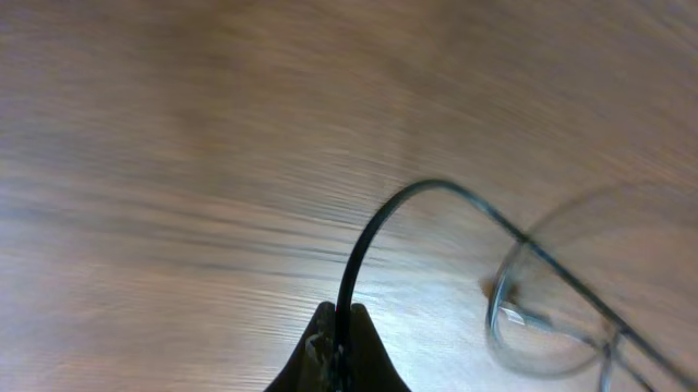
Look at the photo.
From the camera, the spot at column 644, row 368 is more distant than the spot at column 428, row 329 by 80 millimetres.
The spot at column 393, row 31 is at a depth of 138 millimetres.
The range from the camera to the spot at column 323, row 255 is 163 millimetres.
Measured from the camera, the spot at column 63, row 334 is 142 millimetres away.
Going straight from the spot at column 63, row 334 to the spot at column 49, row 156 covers 75 millimetres.
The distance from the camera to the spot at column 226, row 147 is 135 millimetres.
